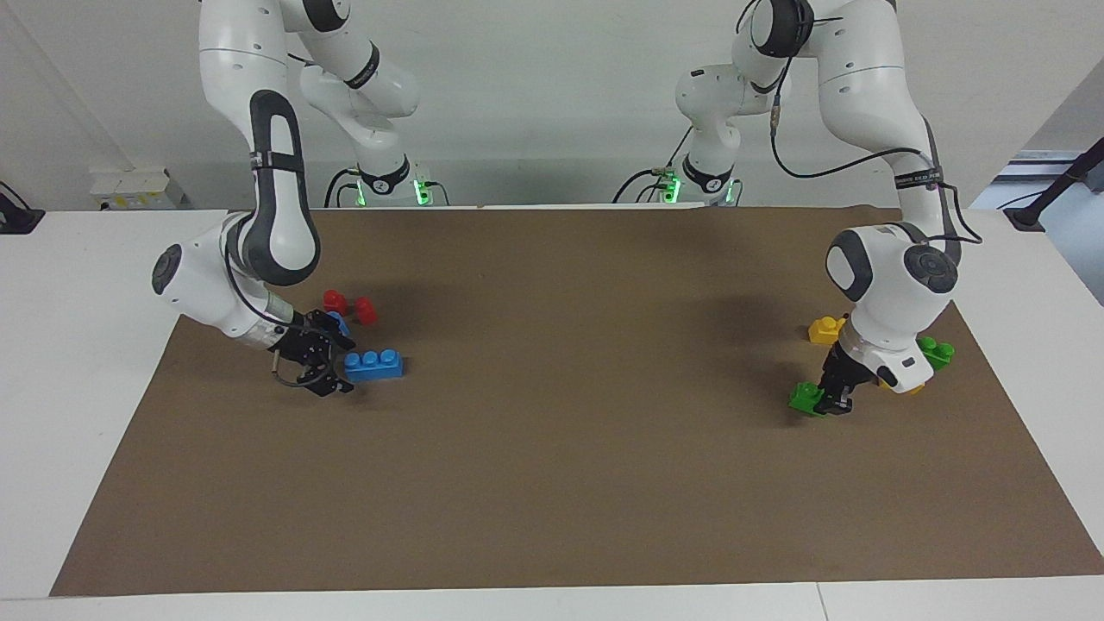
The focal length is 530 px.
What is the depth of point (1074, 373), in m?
1.025
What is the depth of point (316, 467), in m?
0.880
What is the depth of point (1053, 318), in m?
1.099
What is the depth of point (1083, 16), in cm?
158.0
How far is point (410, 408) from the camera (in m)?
0.944
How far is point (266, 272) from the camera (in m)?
0.705
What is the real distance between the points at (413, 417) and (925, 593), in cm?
84.5
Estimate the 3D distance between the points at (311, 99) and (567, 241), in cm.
61.8
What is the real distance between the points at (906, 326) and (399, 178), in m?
1.092
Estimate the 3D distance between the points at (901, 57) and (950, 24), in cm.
122.8
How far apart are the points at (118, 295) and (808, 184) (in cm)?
216.8
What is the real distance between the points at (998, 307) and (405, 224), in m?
1.284
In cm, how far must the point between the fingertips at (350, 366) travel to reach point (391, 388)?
8.3
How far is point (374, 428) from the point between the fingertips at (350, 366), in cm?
12.4
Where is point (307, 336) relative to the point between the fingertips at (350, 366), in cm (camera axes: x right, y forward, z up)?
-2.4, -11.7, 6.1
